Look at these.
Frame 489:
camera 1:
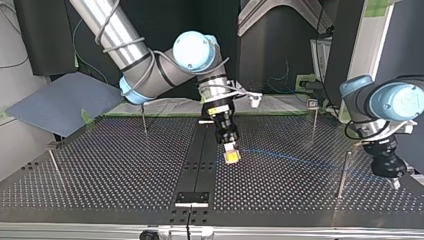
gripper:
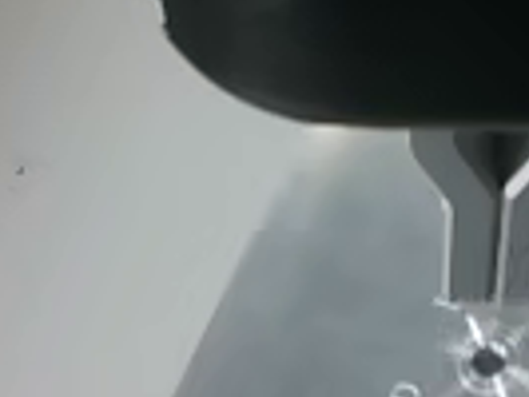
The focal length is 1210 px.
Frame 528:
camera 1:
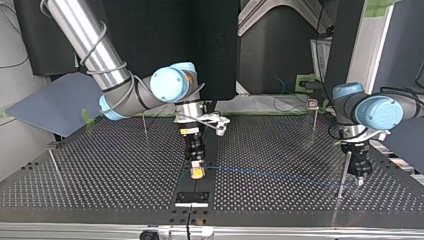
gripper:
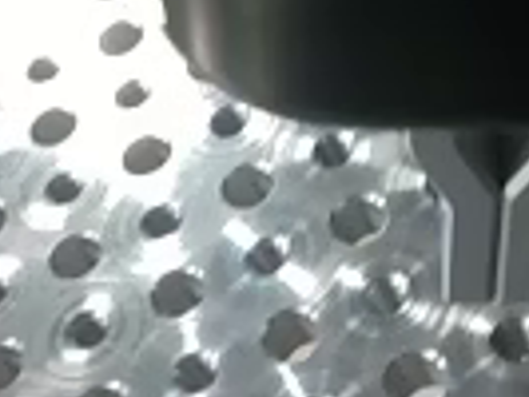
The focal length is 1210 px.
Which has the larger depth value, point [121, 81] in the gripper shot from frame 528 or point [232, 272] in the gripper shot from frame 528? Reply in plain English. I think point [121, 81] in the gripper shot from frame 528.
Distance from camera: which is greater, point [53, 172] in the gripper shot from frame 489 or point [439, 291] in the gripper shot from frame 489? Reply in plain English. That's point [53, 172] in the gripper shot from frame 489.
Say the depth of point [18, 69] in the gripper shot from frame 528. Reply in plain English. I'd estimate 21.9 centimeters.
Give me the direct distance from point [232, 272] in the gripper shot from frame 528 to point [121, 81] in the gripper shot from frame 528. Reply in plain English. approx 4.8 centimeters
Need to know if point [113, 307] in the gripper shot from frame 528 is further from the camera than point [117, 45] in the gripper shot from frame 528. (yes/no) No.
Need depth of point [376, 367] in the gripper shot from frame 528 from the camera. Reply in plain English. I'd say 15.9 centimeters.
